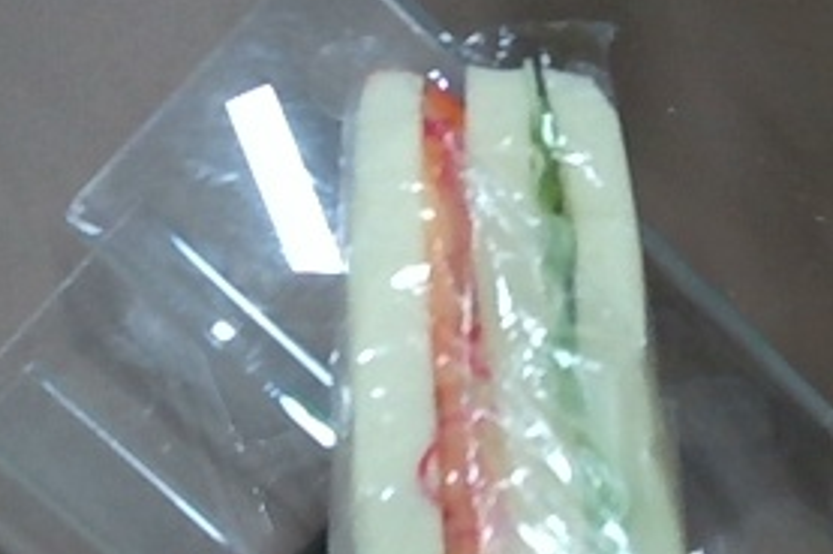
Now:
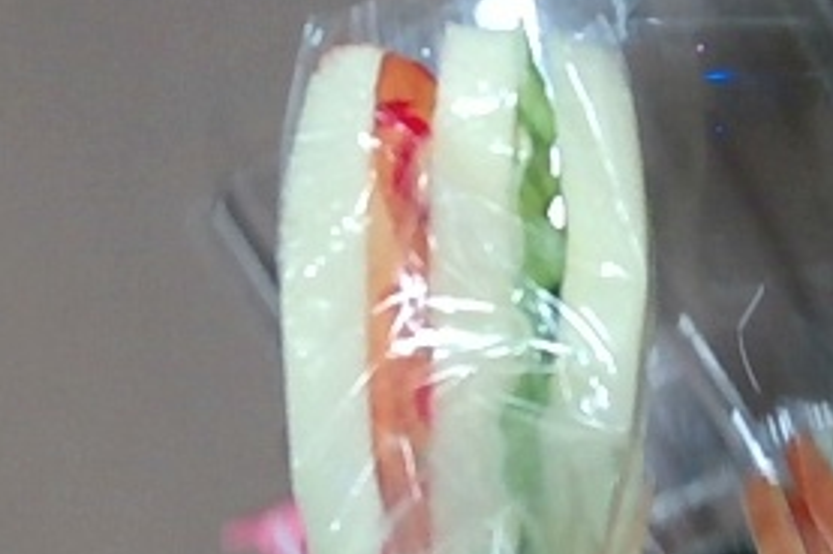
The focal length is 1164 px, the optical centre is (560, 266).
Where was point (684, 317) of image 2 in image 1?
hidden
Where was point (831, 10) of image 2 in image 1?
hidden
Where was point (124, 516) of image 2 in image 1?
out of view
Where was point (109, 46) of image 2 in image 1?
out of view
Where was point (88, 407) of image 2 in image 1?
out of view
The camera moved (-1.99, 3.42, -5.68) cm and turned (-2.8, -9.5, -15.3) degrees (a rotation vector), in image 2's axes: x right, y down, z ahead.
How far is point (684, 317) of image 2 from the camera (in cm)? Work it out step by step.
In image 1: hidden, so can't triangulate
Depth: about 44.7 cm
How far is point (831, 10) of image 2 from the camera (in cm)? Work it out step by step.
In image 1: hidden, so can't triangulate
Depth: about 41.9 cm
